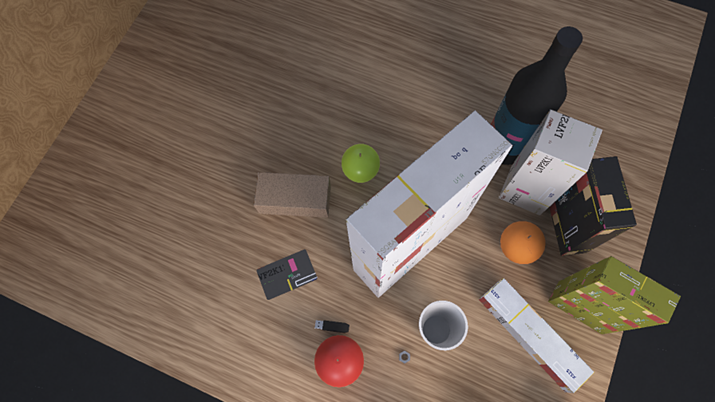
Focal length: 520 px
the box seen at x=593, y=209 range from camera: 0.702 metres
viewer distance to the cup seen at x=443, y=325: 0.797 metres
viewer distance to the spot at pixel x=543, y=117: 0.722 metres
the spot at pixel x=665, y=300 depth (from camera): 0.623 metres
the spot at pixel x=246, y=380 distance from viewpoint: 0.782 metres
